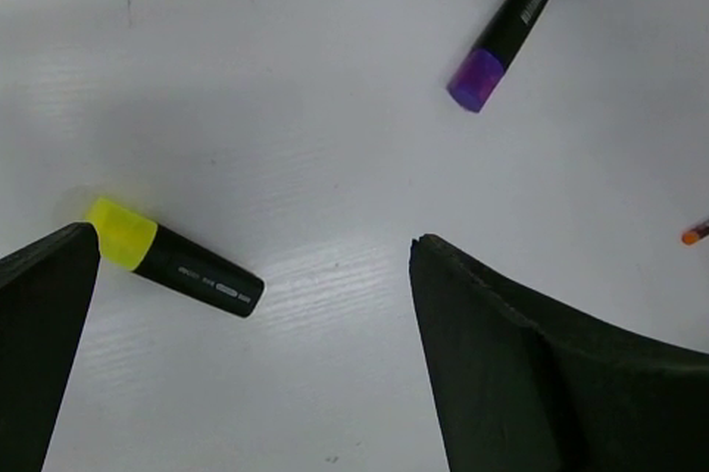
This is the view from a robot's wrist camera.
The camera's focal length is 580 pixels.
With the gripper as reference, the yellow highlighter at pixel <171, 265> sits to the left.
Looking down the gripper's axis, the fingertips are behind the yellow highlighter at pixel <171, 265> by 68 millimeters.
